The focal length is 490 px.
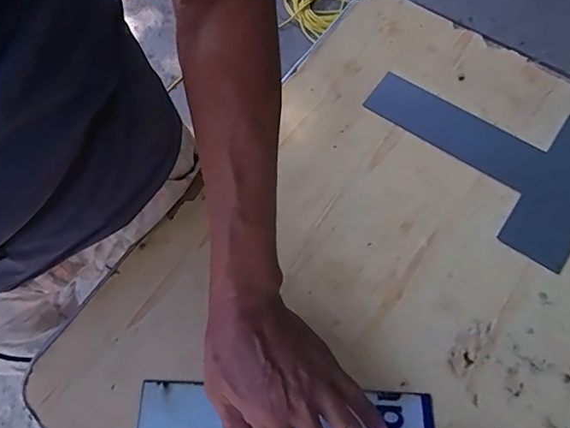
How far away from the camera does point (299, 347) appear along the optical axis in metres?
0.374

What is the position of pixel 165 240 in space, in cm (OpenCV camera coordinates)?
(-11.9, 2.6, 48.1)

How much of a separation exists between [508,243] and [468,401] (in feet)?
0.513

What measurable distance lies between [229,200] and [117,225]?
0.125 meters

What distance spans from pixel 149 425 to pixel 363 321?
20.8 centimetres

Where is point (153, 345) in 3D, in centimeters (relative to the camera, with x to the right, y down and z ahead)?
(-12.1, 12.0, 44.7)

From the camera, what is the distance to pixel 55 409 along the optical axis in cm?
41.6

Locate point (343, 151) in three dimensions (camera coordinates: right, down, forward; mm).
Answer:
(63, -69, 535)

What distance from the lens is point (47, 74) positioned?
25.2 cm

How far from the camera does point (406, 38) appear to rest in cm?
59.9

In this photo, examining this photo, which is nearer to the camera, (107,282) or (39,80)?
(39,80)

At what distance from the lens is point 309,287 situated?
474mm

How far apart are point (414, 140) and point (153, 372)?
1.165 feet

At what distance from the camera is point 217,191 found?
1.171 ft

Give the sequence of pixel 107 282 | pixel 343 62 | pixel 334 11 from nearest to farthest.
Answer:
pixel 107 282
pixel 343 62
pixel 334 11

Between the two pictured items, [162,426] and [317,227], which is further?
[317,227]

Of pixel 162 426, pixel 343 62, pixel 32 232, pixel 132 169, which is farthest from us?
pixel 343 62

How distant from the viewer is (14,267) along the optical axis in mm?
347

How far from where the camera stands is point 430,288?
0.477 m

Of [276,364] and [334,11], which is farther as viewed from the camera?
[334,11]

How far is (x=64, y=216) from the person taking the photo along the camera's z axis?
34.4 centimetres

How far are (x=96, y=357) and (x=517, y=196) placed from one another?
1.442 ft

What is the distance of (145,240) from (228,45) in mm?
238
